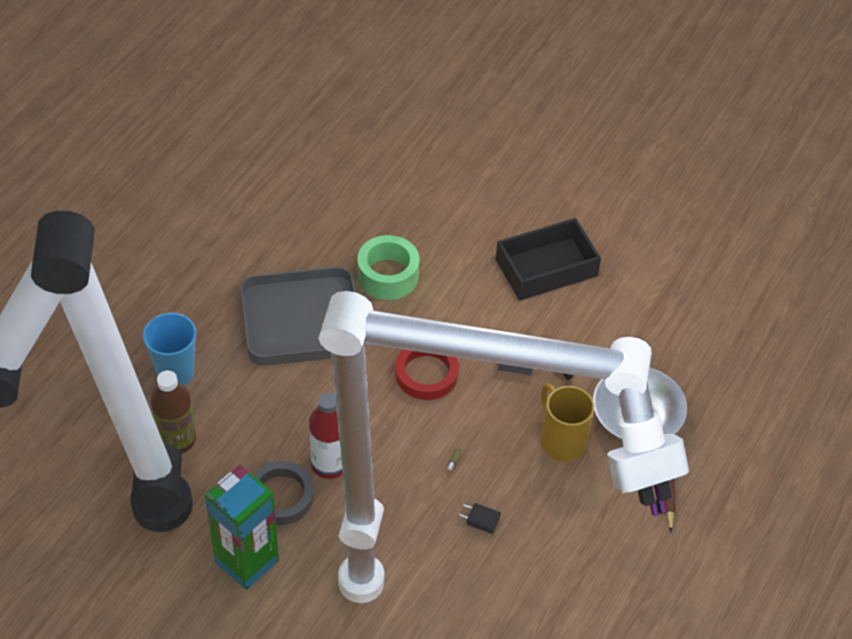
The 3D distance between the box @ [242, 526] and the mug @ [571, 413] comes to 0.6 m.
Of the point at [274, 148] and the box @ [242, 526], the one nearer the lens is the box @ [242, 526].
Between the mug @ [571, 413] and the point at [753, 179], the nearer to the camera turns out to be the mug @ [571, 413].
